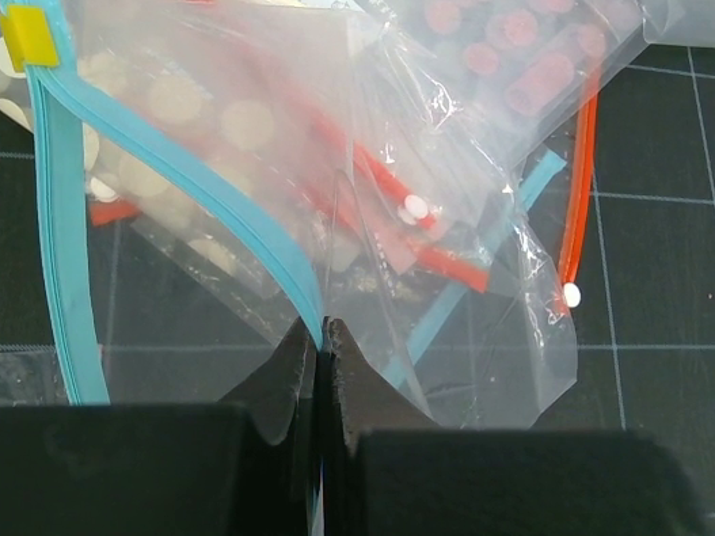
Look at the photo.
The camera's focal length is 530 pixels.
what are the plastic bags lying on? a dark surface with grid lines
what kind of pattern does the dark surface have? it has a grid of thin, light lines.
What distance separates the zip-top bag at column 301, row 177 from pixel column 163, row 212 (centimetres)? 8.2
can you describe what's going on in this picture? a dark gripper is closed on the blue edge of a clear plastic zip bag. more clear bags with orange-red zippers and white sliders are piled around it, some with a polka dot print. they're all lying on a dark surface with a grid of light lines.
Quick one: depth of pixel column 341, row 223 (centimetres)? 30.8
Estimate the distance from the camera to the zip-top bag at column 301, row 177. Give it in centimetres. 30.2
